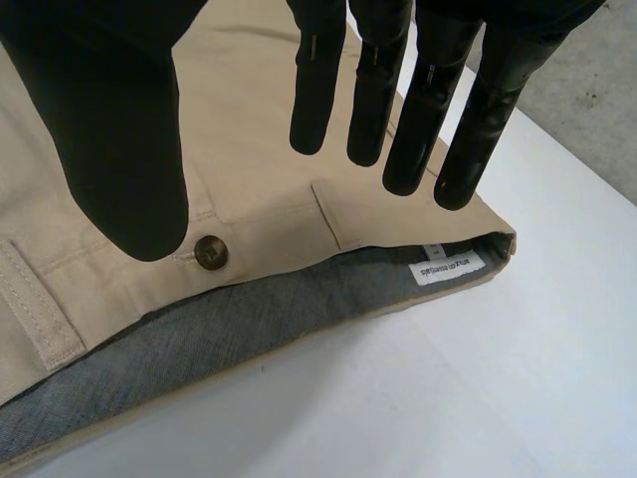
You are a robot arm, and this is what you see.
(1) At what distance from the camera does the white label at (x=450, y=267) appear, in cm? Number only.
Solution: 28.1
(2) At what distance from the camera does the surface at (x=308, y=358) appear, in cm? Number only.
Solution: 19.7
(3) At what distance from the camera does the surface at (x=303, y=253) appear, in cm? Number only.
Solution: 21.9
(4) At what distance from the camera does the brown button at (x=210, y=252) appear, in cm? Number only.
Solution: 19.4
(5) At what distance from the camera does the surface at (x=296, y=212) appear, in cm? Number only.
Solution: 23.2
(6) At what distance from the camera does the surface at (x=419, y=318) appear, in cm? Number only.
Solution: 24.5
